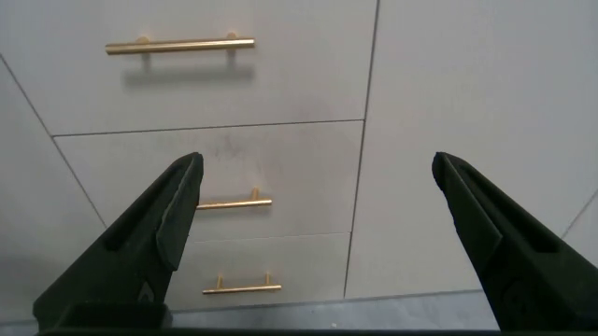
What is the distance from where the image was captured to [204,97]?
38.1cm

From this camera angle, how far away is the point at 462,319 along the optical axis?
2.309 feet

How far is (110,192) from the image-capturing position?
468 millimetres

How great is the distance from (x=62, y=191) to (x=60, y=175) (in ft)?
0.114

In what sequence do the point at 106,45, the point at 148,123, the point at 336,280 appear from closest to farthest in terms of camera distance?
the point at 106,45, the point at 148,123, the point at 336,280

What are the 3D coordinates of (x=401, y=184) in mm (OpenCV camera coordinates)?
(174, 28, 511)

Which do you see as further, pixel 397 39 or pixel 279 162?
pixel 279 162

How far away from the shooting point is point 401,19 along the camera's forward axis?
0.343 metres

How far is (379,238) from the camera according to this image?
0.601m

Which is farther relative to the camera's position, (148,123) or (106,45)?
(148,123)

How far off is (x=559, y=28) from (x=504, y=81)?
77 mm

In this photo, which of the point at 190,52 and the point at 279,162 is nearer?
the point at 190,52

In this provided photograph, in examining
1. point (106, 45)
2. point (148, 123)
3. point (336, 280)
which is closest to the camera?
point (106, 45)

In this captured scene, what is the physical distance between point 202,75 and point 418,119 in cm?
29.5

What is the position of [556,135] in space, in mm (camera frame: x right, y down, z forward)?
(405, -50, 472)

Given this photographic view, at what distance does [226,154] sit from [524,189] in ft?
1.721

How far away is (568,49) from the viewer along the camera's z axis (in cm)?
38.2

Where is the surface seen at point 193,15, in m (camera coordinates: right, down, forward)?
(-0.108, -0.160, 0.319)

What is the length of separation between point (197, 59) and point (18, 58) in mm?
190

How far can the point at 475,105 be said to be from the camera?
425 mm

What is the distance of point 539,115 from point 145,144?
22.30 inches

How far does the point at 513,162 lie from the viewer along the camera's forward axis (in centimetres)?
50.0

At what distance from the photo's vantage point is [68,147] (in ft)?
1.343
